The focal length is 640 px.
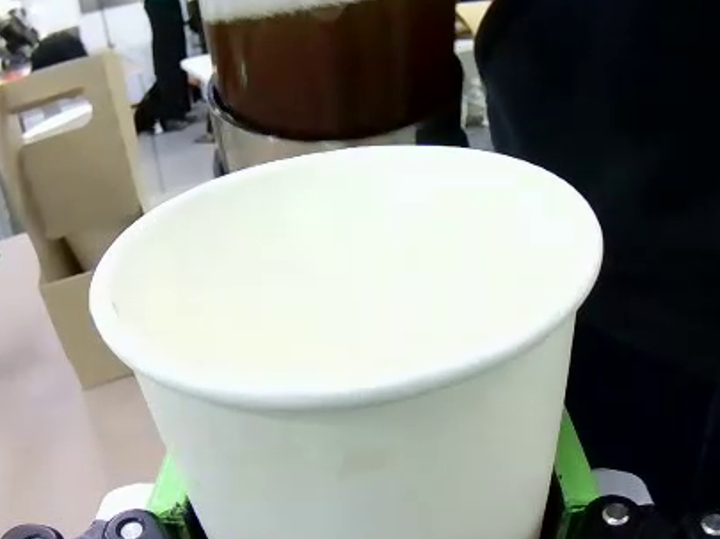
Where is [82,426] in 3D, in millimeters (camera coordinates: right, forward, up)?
(-194, 418, -110)

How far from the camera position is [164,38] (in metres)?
4.23

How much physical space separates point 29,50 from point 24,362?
5.541 ft

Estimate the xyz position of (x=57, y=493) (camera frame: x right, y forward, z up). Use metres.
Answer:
(-0.189, 0.359, -0.141)

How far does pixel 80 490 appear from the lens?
0.36m

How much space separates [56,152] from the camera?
45.9 centimetres

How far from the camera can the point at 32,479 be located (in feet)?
1.22

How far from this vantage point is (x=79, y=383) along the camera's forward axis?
0.46 metres

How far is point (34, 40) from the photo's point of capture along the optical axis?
1.80 m

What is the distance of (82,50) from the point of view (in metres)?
1.84

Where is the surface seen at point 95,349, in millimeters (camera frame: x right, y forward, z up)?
(-194, 448, -59)

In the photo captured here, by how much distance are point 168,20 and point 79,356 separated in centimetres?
428.8

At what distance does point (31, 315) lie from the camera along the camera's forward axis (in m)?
0.57

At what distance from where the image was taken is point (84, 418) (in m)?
0.42
